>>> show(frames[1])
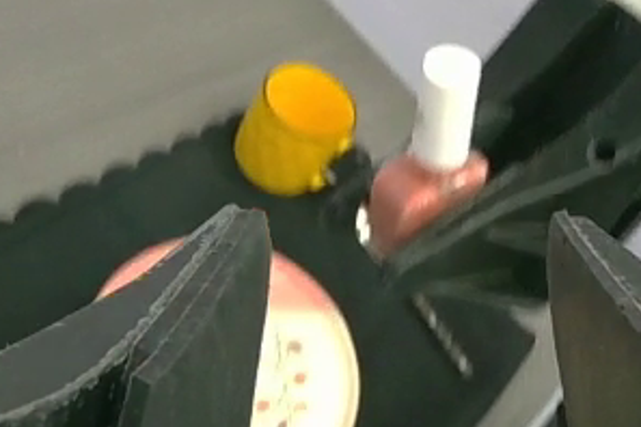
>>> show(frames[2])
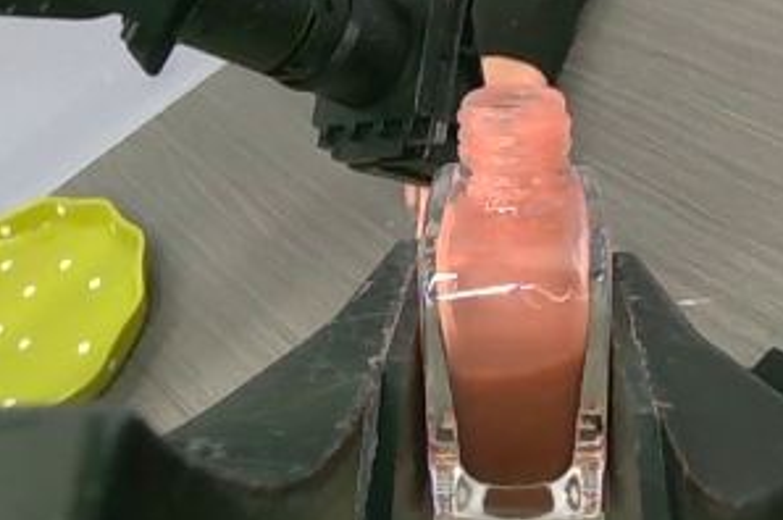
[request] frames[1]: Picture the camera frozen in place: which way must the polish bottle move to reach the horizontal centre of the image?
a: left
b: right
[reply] a: left
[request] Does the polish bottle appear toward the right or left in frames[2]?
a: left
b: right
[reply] b: right
